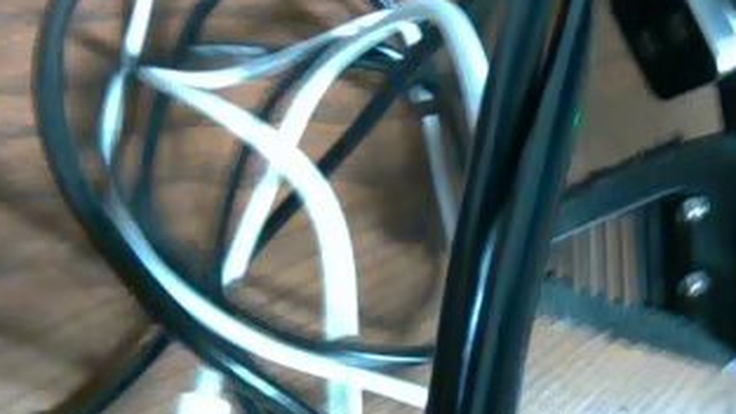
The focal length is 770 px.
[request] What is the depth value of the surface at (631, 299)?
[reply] Maybe 0.208 m.
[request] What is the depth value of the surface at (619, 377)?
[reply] Maybe 0.332 m.
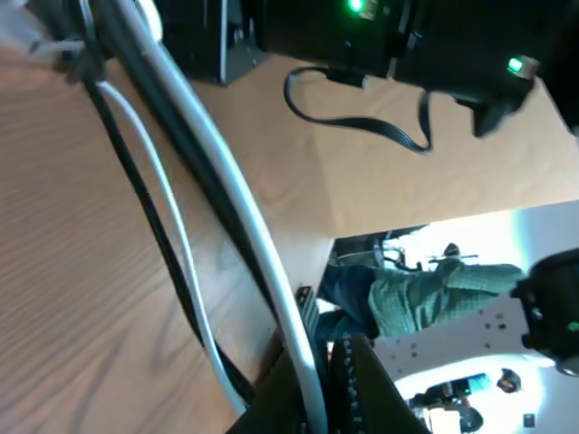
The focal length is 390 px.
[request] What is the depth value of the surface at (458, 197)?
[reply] Maybe 0.960 m.
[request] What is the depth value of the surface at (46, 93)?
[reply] Maybe 0.286 m.
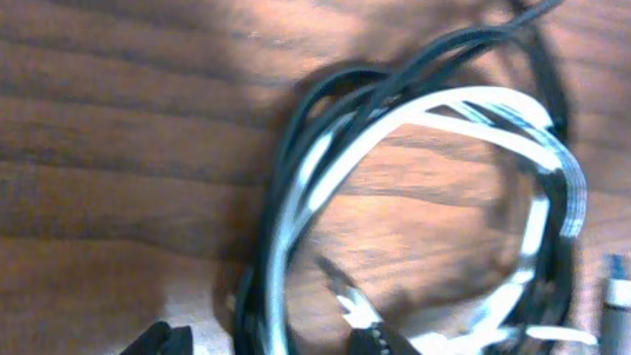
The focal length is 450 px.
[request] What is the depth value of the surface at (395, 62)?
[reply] Maybe 0.134 m.
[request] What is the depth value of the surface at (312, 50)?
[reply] Maybe 0.119 m.
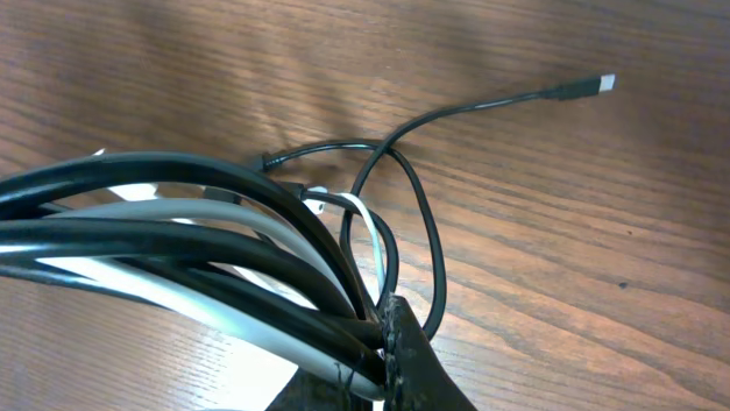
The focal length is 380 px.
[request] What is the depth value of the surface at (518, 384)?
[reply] Maybe 0.207 m.
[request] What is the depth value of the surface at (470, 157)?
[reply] Maybe 0.211 m.
